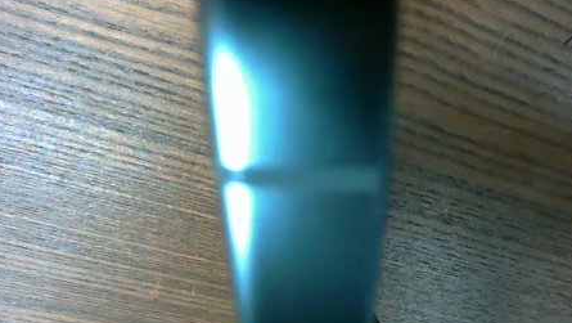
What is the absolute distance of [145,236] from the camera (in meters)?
0.112

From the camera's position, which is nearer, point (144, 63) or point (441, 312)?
point (144, 63)

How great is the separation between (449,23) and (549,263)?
76 mm

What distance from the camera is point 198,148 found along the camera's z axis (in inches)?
3.86

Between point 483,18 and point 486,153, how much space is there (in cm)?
3.1

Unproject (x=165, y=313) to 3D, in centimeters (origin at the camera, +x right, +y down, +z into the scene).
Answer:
(-3.5, 4.5, 12.6)

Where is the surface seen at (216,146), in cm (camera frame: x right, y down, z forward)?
(-1.6, -0.4, 9.7)

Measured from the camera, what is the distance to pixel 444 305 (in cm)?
12.0

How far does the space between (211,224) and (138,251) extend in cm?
2.2

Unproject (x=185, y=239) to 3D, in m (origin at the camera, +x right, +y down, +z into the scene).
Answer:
(-0.026, 0.020, 0.112)

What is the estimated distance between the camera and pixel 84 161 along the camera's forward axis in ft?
0.333

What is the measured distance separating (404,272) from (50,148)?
0.308ft

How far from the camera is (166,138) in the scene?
0.320 ft

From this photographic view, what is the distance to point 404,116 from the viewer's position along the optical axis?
3.59 inches

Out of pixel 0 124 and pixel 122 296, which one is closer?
pixel 0 124

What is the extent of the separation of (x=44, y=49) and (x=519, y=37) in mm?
97

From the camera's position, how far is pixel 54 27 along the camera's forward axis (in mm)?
86

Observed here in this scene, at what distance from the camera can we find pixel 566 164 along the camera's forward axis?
0.095 meters

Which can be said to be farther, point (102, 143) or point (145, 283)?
point (145, 283)

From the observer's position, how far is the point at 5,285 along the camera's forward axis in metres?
0.123

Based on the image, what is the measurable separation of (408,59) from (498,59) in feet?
0.063
